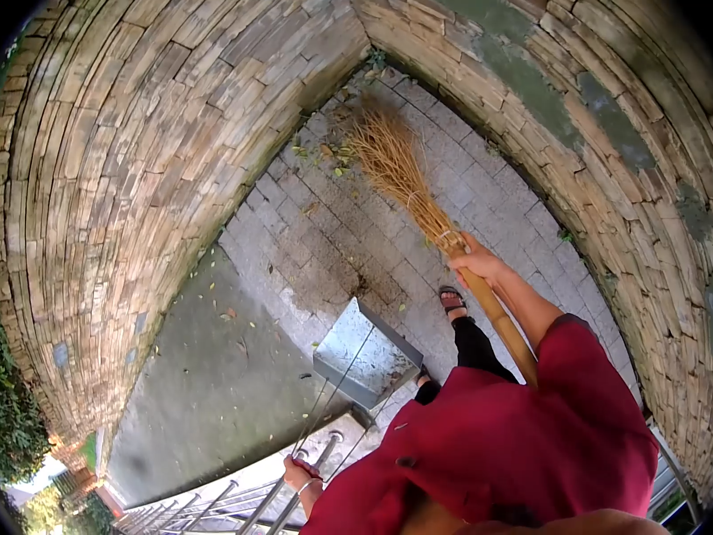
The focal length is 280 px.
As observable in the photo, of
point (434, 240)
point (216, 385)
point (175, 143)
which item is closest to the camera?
point (434, 240)

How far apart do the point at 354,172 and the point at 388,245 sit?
35.3cm

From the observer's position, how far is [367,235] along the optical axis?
3.871ft

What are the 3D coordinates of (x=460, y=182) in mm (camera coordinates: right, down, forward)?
(422, -350, 1026)

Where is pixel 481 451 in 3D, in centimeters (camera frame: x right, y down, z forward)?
(10.9, 15.7, 18.0)

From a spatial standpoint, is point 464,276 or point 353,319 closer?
point 464,276

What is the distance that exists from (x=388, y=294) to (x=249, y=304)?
75.4cm

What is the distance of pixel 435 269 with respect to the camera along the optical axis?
1091 millimetres

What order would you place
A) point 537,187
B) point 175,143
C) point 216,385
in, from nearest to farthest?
point 175,143, point 537,187, point 216,385

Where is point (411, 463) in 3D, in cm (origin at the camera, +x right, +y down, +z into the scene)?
(5.2, 18.3, 20.6)

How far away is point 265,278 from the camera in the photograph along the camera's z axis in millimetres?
1356

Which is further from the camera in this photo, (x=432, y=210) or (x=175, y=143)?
(x=175, y=143)

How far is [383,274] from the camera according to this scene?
1.183m

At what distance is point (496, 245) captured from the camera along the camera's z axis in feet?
3.316

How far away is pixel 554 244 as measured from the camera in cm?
92.4

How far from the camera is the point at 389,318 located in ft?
3.949

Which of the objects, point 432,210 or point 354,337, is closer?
point 432,210

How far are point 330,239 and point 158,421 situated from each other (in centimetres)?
240.7

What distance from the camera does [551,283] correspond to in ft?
3.100

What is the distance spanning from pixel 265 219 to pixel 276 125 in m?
0.471

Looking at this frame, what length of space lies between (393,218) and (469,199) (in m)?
0.329

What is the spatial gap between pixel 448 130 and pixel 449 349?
93.9 cm

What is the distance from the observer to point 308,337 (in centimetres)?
132.8
